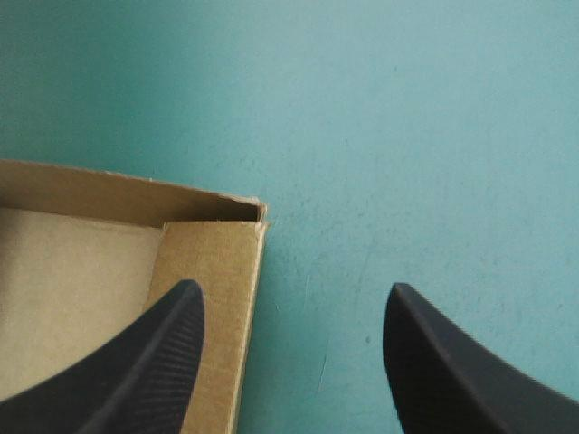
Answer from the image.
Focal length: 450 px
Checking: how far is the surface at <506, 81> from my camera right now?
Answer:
About 41.5 centimetres from the camera.
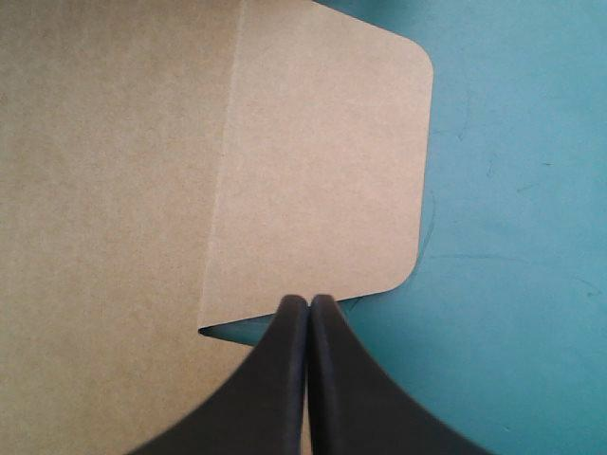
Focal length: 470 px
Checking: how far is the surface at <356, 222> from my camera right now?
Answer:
About 23.1 centimetres from the camera.
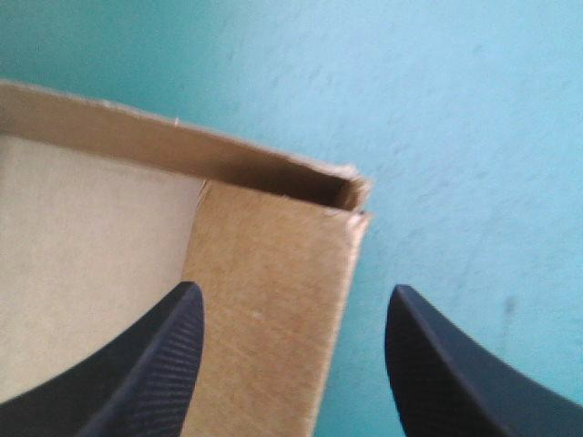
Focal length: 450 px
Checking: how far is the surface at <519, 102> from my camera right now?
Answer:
About 25.8 centimetres from the camera.
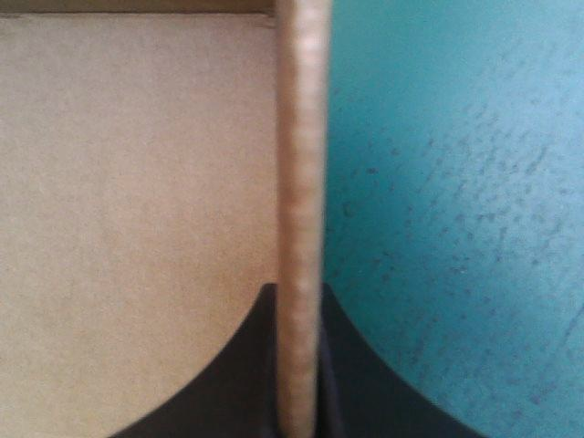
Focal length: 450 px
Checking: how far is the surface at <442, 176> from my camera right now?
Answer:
About 23.3 centimetres from the camera.
